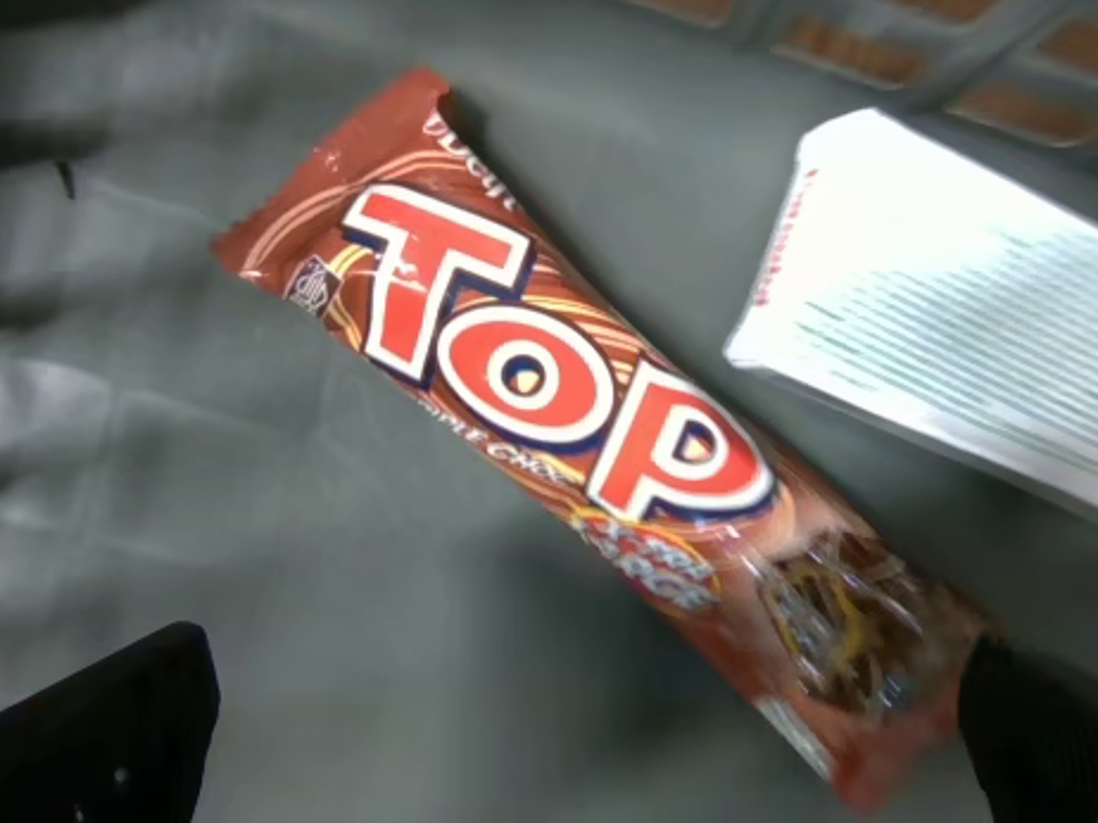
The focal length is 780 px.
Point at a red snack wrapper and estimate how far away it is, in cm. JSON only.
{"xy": [393, 241], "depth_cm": 13.7}
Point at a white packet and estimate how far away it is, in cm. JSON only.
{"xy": [985, 322], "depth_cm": 14.6}
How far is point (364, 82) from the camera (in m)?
0.155
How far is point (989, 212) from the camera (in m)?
0.145
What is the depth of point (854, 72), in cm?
14.4
